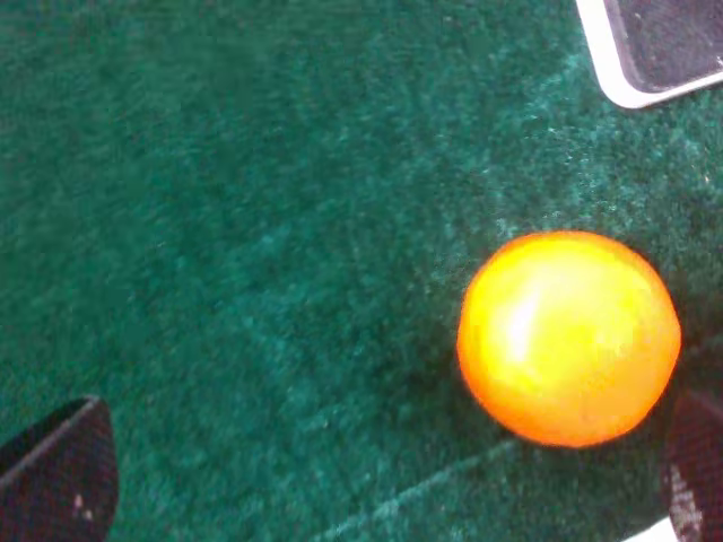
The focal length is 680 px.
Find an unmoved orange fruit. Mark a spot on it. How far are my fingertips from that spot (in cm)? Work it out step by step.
Where the fingertips would meet: pixel (387, 442), depth: about 12.4 cm
Unmoved orange fruit: pixel (567, 337), depth: about 22.3 cm
Forward = object depth - fingertip depth = 22.3 - 12.4 = 9.9 cm
Right of the fingertips: about 6.1 cm
Down from the fingertips: about -1.0 cm
Distance = sqrt(forward^2 + right^2 + down^2) = sqrt(9.9^2 + 6.1^2 + (-1.0)^2) = 11.7 cm
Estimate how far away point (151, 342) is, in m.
0.27
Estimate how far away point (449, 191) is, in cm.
27.1
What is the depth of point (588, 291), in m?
0.22
